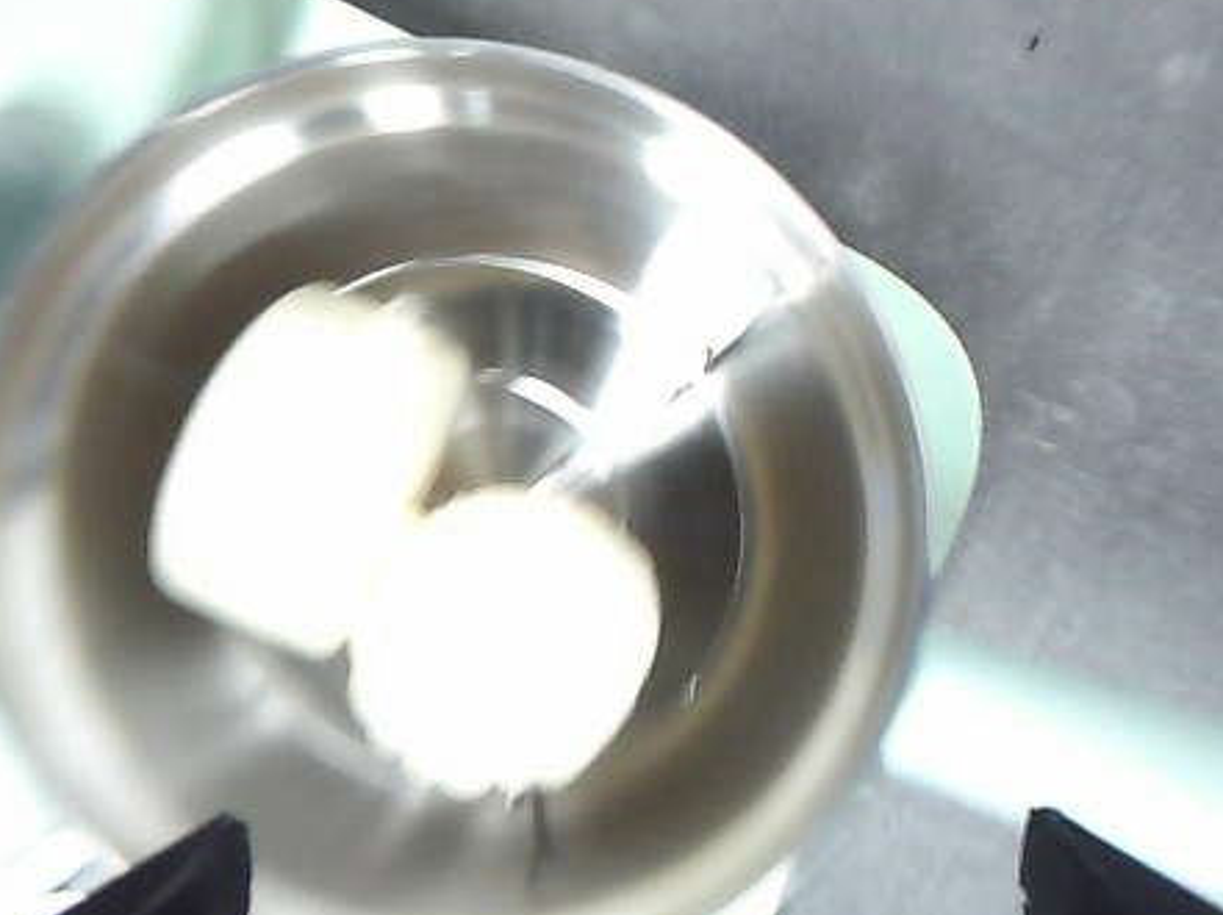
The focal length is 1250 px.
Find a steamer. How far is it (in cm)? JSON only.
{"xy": [456, 508], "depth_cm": 21.2}
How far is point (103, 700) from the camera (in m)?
0.20
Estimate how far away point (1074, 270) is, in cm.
33.3
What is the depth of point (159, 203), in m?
0.18
